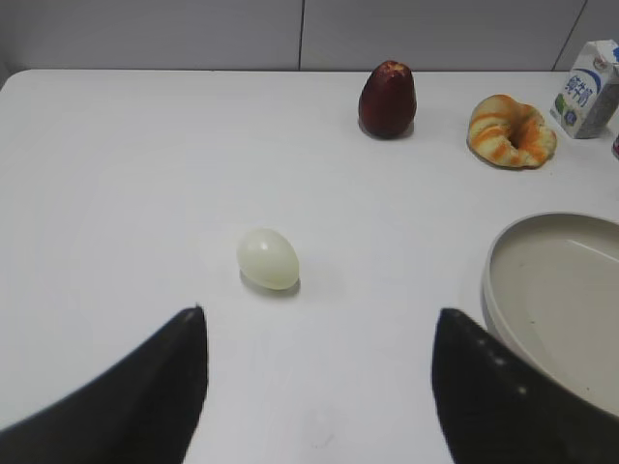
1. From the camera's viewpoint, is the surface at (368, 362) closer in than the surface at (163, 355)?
No.
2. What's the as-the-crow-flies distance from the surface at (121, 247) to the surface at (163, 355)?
~36.3 cm.
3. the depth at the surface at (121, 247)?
~42.7 cm.
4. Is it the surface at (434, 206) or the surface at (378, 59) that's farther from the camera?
The surface at (378, 59).
